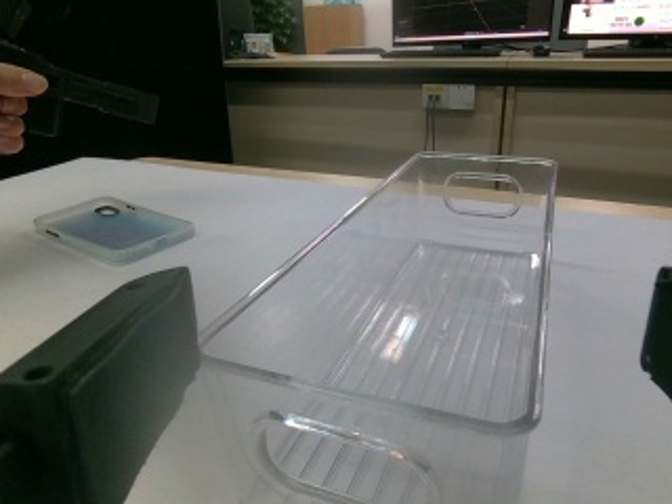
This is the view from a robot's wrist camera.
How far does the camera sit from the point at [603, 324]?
About 24.9 centimeters.
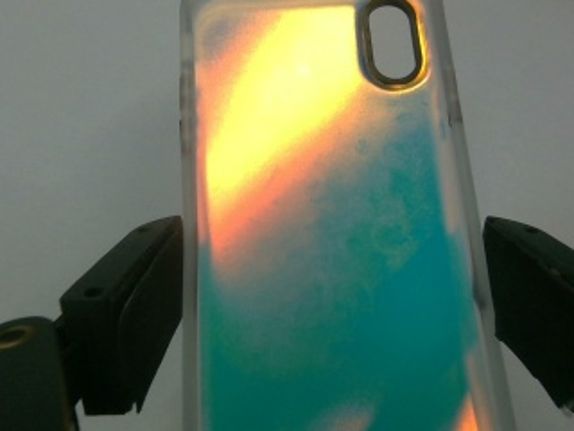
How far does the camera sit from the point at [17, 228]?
About 17.9 centimeters.
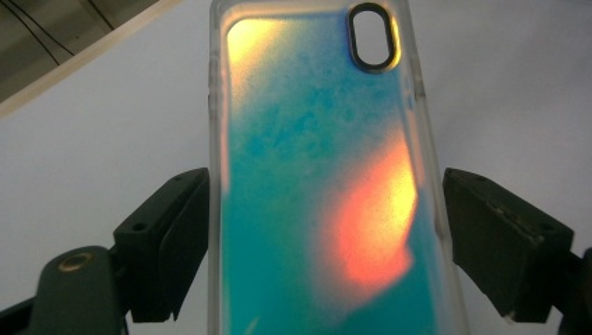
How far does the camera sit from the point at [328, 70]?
About 9.5 centimeters.
